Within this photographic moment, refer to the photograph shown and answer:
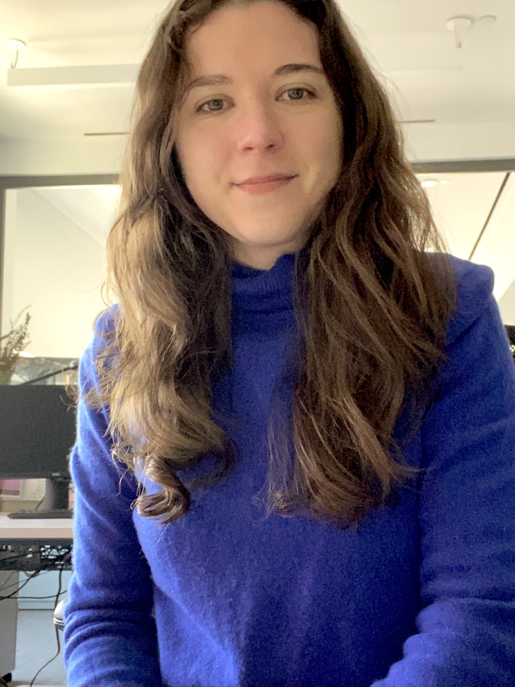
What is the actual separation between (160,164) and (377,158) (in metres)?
0.25

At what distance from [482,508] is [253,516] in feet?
0.73

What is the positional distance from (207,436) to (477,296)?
12.7 inches

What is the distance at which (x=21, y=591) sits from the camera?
4.39 metres

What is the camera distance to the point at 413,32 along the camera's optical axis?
3.64 metres

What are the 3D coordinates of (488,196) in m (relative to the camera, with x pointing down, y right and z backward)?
(-0.97, 1.53, -5.26)

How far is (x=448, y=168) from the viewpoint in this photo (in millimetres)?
4607

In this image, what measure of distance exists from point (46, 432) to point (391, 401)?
2278 mm

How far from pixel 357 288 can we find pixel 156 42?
1.24 ft

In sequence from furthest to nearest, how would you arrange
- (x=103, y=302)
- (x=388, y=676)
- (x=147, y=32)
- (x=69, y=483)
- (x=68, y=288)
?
(x=68, y=288), (x=147, y=32), (x=69, y=483), (x=103, y=302), (x=388, y=676)

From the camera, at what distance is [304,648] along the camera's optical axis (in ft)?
2.48

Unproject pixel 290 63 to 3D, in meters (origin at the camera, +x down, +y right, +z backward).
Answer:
(-0.30, 0.04, -0.87)

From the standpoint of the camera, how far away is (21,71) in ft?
12.2

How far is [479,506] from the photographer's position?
74 cm

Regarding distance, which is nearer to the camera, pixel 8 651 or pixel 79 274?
pixel 8 651

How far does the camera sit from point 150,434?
2.73 feet

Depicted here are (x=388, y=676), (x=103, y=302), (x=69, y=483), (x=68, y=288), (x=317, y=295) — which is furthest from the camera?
(x=68, y=288)

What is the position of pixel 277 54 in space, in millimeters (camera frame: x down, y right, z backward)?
(-309, 22, -863)

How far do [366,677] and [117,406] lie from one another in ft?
1.27

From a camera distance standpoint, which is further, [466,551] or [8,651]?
[8,651]

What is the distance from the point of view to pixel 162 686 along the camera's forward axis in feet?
2.71

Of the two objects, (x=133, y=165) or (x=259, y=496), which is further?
(x=133, y=165)

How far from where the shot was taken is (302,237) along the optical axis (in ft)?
2.98
